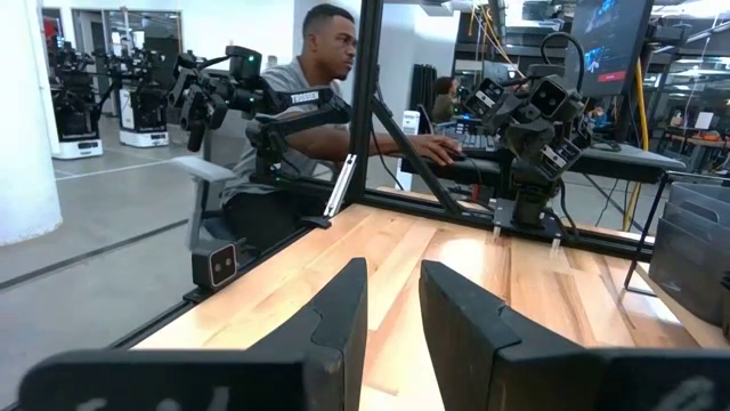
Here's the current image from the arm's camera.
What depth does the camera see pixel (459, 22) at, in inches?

167.1 in.

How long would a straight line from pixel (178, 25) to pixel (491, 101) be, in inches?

Close to 207.1 in.

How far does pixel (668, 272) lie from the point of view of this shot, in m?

About 0.479 m.

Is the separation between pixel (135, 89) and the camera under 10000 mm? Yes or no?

Yes

